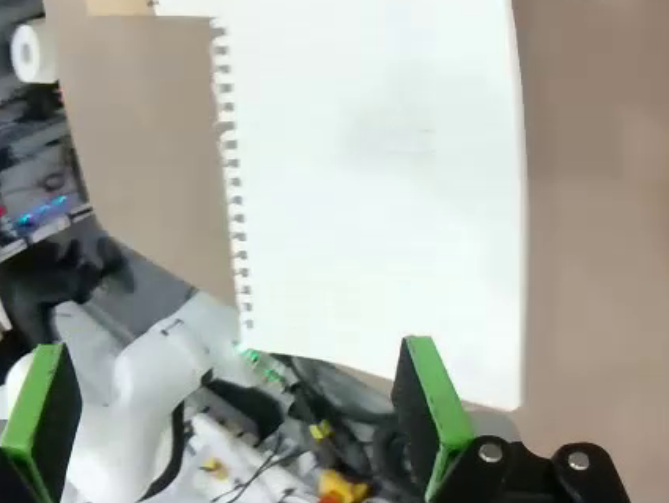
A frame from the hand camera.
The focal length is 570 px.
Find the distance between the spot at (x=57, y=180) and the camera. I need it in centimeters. ~271.1 cm.
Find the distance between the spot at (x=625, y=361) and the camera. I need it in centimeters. ~35.5 cm.
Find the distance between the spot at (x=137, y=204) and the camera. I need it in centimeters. ~69.4 cm.
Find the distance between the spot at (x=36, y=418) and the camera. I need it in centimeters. ~10.3 cm.
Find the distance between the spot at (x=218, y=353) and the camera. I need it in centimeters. ~79.4 cm.
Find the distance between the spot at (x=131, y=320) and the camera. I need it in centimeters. ~319.8 cm.
